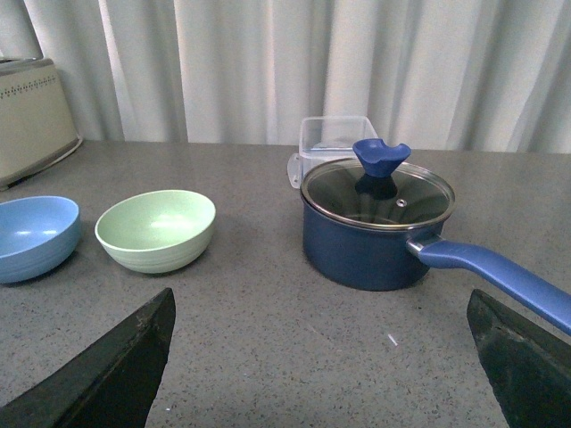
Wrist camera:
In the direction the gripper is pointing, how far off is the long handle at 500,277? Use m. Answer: around 0.126 m
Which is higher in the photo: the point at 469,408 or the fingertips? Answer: the fingertips
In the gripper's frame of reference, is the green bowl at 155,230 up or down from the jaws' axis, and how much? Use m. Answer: down by 0.175 m
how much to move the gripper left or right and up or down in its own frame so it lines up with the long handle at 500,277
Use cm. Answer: right by 14.9 cm, then down by 9.7 cm
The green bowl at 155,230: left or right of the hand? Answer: left
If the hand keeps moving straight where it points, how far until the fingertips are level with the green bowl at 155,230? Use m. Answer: around 0.314 m
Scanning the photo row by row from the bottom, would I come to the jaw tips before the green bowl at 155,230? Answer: yes
